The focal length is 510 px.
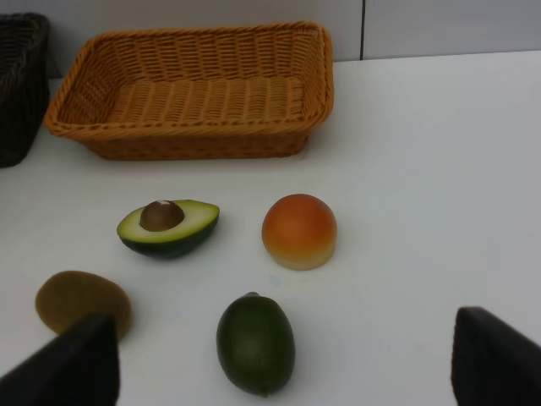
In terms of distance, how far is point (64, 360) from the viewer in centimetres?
9.4

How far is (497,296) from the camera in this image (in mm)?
431

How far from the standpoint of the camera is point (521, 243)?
46.7 cm

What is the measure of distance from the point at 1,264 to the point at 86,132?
147mm

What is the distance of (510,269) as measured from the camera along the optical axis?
0.45 metres

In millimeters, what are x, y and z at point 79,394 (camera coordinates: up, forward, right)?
(-36, 99, -37)

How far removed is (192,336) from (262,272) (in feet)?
0.27

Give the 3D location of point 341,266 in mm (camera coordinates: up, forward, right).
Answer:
(-56, 459, 62)

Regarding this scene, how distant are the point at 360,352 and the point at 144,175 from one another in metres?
0.30

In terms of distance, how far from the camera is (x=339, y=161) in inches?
21.72

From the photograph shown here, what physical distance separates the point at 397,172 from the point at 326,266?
142 millimetres

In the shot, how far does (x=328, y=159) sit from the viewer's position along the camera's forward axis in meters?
0.56

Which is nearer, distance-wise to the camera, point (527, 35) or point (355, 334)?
point (355, 334)

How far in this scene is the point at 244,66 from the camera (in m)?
0.66

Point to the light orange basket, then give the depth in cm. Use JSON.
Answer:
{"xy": [195, 139], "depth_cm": 52.4}

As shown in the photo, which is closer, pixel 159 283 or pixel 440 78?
pixel 159 283

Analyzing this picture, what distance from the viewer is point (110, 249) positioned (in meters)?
0.49

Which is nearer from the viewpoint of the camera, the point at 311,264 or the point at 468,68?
the point at 311,264
